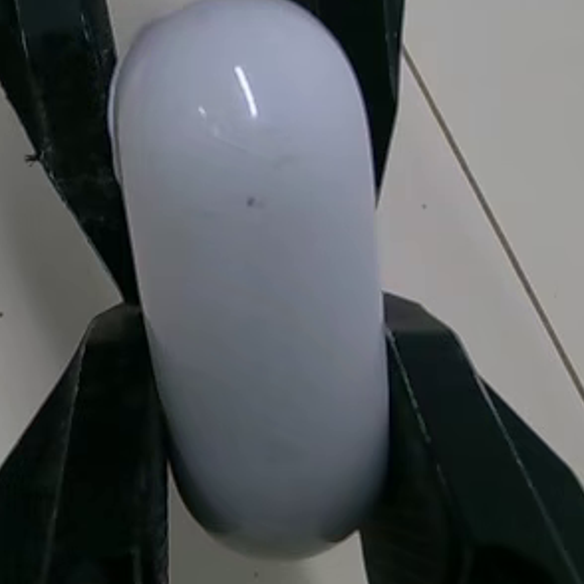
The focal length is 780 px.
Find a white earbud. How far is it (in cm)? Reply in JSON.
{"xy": [237, 108], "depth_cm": 6.1}
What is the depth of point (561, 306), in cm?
24.0
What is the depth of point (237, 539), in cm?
7.0
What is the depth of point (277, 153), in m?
0.06
